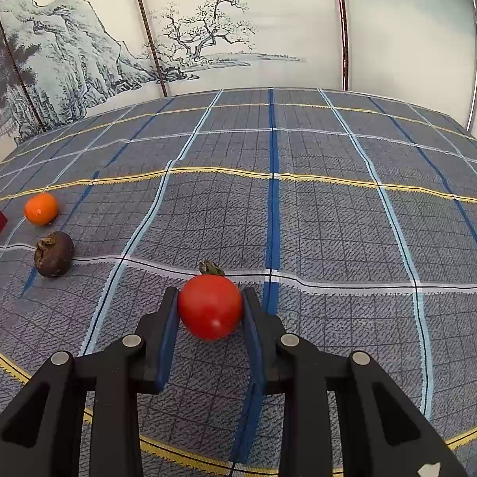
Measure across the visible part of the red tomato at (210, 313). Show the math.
True size ≈ 3.1 cm
Endpoints: (210, 274), (210, 340)
Size in the image = 340 − 274 = 66 px
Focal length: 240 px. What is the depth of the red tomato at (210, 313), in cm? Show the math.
Distance from the camera = focal length × true size / size in the image = 240 × 3.1 / 66 = 11.3 cm
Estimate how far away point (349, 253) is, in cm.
14.5
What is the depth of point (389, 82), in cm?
40.8
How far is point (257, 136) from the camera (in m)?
0.275
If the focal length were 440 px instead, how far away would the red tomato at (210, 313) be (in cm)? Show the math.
Distance from the camera = focal length × true size / size in the image = 440 × 3.1 / 66 = 20.7 cm
